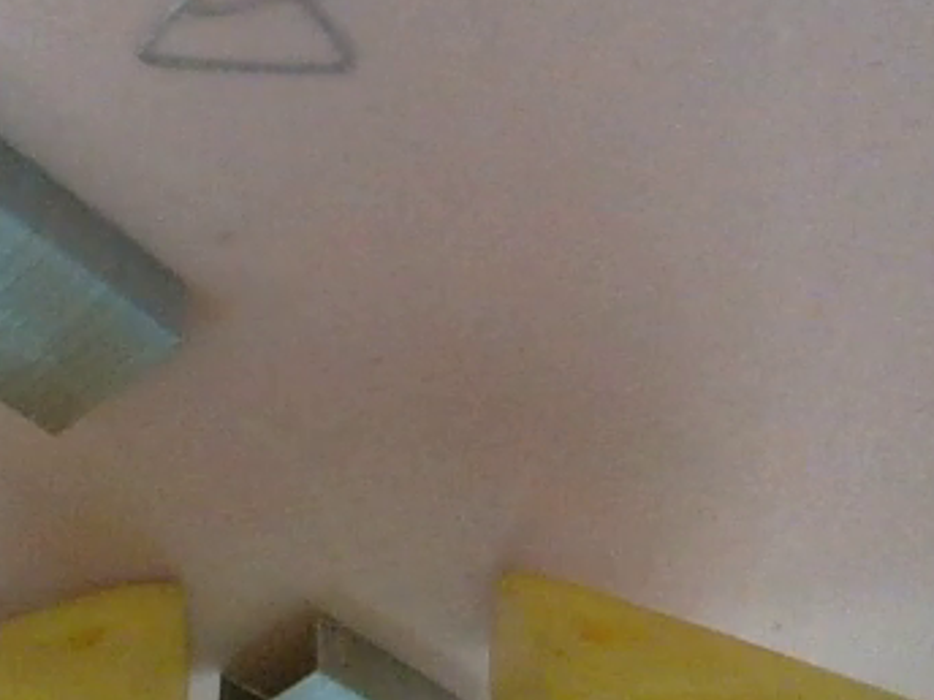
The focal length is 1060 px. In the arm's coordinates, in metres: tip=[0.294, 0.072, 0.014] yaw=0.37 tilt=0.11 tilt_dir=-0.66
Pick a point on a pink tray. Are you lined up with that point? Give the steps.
Pink tray: at (737, 207)
Spot straight below the gripper: (343, 623)
Gap right in the image: about 0.027 m
Gap up in the image: about 0.042 m
Image right, in the arm's axes = (cos(yaw), sin(yaw)) = (cos(0.37), sin(0.37)) = (0.932, 0.362)
Image up, in the arm's axes = (-sin(yaw), cos(yaw)) = (-0.362, 0.932)
Move = gap right * image right + gap up * image up = 0.027 * (0.932, 0.362) + 0.042 * (-0.362, 0.932) = (0.010, 0.049) m
Goal = tip + move = (0.294, 0.072) + (0.010, 0.049) = (0.304, 0.121) m
Distance to move = sqrt(0.010^2 + 0.049^2) = 0.050 m
Lined up (within 0.02 m)? 0.050 >= 0.02, so no
